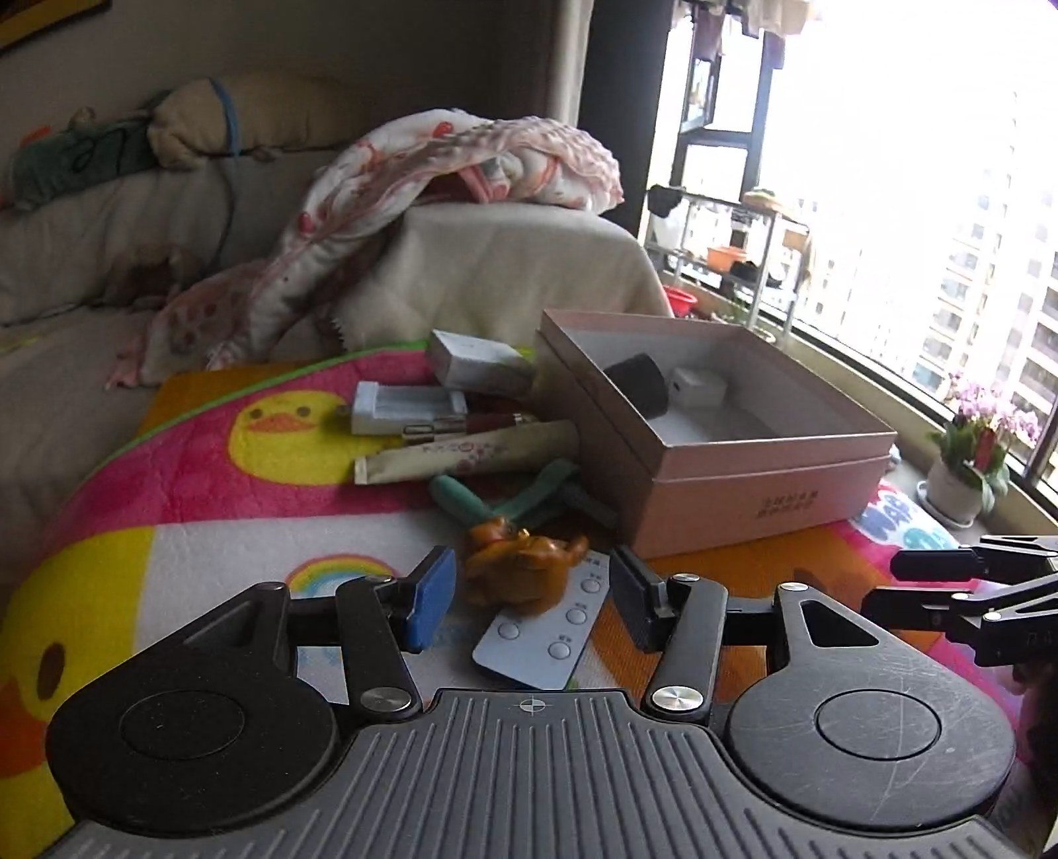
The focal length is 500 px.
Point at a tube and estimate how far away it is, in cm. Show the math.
Position in the image: (463, 450)
Opposite edges: (354, 466), (579, 441)
Apparent size = √((579 − 354)² + (466 − 441)²) = 226 px
Physical size ≈ 13.1 cm
Depth = focal length × physical size ÷ apparent size = 500 × 13.1 ÷ 226 = 29.0 cm
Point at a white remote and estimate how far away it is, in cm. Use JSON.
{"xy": [549, 632], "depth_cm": 19.1}
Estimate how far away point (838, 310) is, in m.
2.074
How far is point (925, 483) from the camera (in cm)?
139.3
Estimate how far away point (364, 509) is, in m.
0.247
